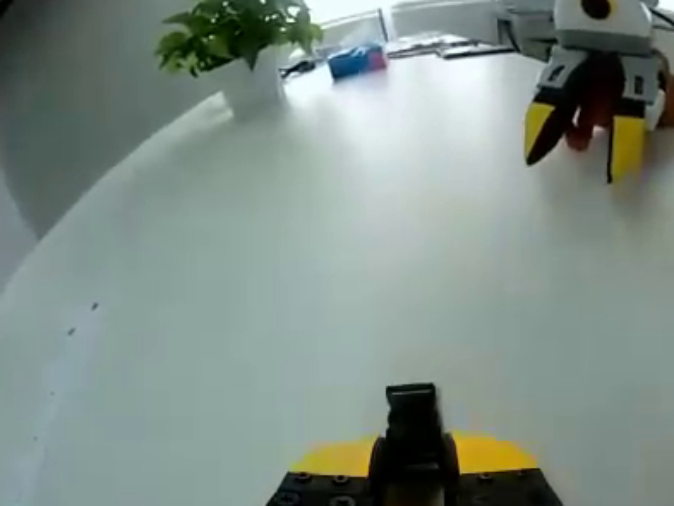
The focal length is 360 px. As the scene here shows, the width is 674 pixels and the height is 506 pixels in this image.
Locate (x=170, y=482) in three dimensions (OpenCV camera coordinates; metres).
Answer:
(-0.087, 0.107, 0.138)

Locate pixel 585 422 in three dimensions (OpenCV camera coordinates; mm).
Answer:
(91, 65, 102)

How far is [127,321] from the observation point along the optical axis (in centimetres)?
25.6

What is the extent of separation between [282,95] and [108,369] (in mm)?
702

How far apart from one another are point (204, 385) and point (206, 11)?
2.340 feet

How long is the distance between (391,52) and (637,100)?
87.9cm

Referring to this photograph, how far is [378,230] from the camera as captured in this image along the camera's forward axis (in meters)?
0.241

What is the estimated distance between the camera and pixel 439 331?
0.162 metres

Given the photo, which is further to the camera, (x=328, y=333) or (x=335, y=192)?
(x=335, y=192)

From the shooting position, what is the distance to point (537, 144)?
20.1 centimetres

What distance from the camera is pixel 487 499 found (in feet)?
0.201

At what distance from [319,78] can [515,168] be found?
29.12 inches

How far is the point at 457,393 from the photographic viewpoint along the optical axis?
13.4 centimetres

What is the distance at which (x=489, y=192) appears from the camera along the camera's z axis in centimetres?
23.8

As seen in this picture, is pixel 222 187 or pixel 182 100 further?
pixel 182 100

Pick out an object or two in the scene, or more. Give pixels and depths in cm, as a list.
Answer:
- potted green plant (239, 23): 58.9 cm
- white table (352, 266): 21.9 cm

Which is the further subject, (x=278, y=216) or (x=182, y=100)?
(x=182, y=100)

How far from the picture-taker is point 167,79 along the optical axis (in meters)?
1.827
